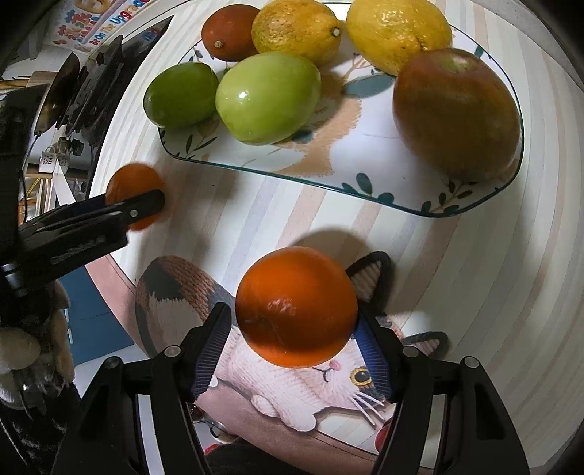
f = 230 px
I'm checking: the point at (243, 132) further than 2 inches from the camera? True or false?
true
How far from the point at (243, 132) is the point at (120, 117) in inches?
11.7 inches
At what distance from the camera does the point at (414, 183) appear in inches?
4.0 inches
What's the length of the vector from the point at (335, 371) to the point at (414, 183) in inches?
5.1 inches
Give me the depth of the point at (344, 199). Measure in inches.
5.2 inches
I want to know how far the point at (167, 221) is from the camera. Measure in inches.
7.3 inches
